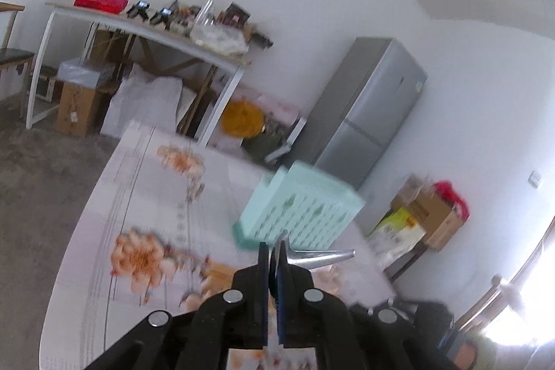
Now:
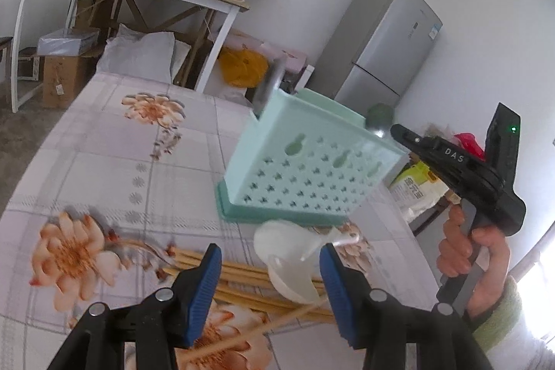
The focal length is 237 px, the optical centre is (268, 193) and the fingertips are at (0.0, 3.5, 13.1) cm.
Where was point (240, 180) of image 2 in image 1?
[252, 223]
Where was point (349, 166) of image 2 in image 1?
[324, 215]
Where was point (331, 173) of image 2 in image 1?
[312, 219]
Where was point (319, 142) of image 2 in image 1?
[304, 200]
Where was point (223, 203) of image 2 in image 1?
[239, 236]
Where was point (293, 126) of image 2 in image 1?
[288, 190]
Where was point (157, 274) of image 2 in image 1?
[200, 274]
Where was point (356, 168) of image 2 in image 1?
[329, 216]
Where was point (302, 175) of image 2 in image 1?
[292, 220]
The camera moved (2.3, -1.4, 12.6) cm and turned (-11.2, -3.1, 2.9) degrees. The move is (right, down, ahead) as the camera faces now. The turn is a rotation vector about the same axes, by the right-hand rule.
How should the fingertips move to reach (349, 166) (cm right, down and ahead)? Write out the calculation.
Same point in image 1: (324, 215)
Lens distortion: too large to triangulate
Depth ≈ 23.4 cm
Right of the camera ≈ 8.4 cm
Down from the camera ≈ -2.8 cm
From the fingertips = (right, down, depth) - fingertips = (8.4, -2.8, 23.4) - (0.0, 3.5, 13.1) = (8.4, -6.3, 10.3) cm
Is that point where the fingertips would close? no
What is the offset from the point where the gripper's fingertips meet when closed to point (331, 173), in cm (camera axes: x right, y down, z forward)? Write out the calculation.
Same point in image 1: (312, 219)
Lens distortion: small
Without the rotation = (312, 219) rotated by (11.2, 3.1, -2.9) degrees = (325, 170)
Shift in x = 325 - 331 = -6 px, too small to triangulate
Depth ≈ 23.3 cm
Right of the camera ≈ 6.4 cm
Down from the camera ≈ -2.0 cm
From the fingertips = (right, down, depth) - fingertips = (6.4, -2.0, 23.3) - (0.0, 3.5, 13.1) = (6.4, -5.5, 10.2) cm
Is that point where the fingertips would close? no
